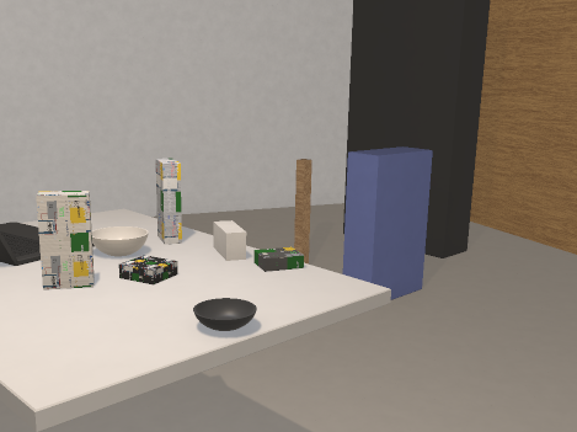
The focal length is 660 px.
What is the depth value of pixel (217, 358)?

0.96 metres.

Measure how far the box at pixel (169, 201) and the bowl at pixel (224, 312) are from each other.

0.50 metres.

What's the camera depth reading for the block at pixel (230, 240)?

1.39 metres.

